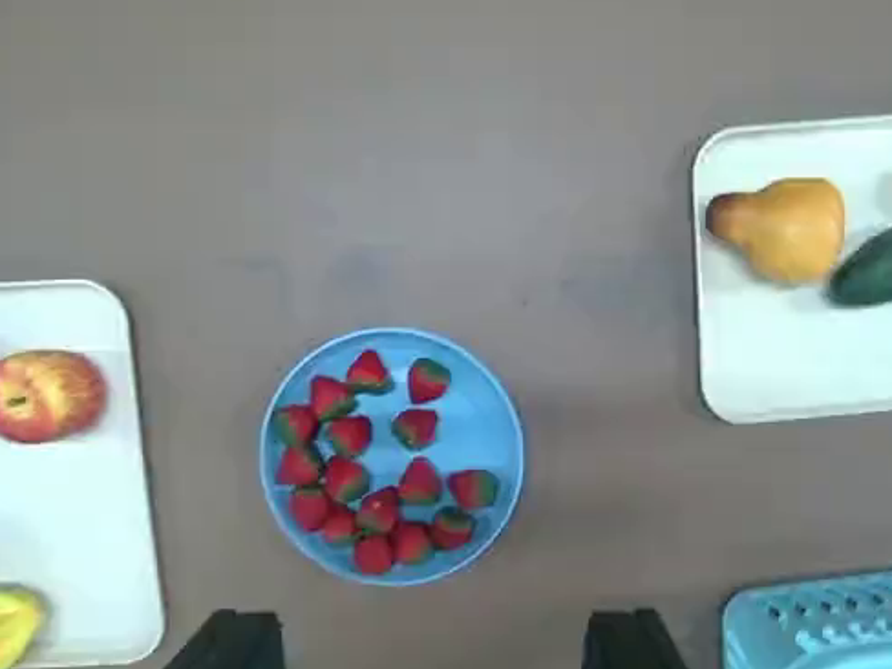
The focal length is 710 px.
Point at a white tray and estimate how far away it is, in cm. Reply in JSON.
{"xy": [50, 516], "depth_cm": 55.6}
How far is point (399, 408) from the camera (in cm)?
54.6
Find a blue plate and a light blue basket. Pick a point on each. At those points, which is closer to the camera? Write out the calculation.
Blue plate: at (481, 434), depth: about 54.9 cm
Light blue basket: at (850, 647), depth: about 40.8 cm
Compare the depths: 40.8 < 54.9
Closer to the camera: light blue basket
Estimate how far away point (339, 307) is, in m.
0.54
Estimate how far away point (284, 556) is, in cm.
56.7
